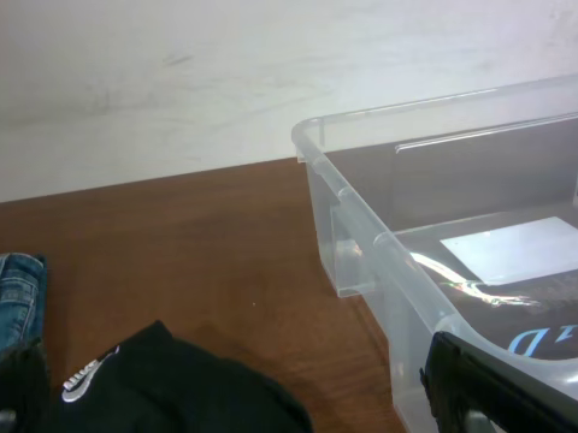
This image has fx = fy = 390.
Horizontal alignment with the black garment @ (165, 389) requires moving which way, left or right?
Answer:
left
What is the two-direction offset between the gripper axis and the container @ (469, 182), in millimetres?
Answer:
right: 224 mm, then down: 64 mm
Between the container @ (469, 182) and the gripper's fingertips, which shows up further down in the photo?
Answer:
the gripper's fingertips
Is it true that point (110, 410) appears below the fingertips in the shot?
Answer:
yes
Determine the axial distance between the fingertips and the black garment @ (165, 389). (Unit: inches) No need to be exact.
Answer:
roughly 4 in
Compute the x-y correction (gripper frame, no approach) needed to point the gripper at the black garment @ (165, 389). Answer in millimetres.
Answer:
left: 45 mm, then down: 126 mm
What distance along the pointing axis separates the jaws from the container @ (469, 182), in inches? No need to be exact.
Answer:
roughly 11 in
